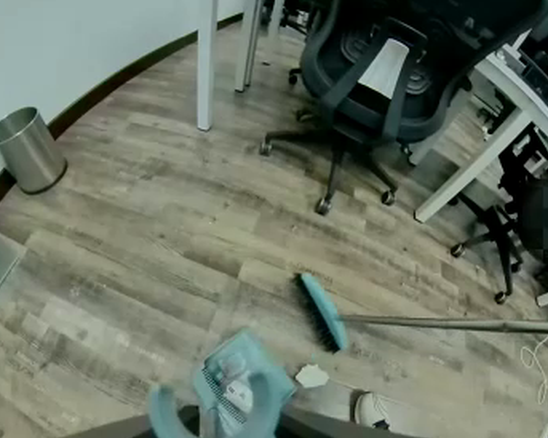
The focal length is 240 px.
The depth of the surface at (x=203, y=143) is 1111 mm.
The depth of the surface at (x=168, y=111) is 1225 mm.
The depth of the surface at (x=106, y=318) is 561 mm.
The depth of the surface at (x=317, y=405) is 568 mm.
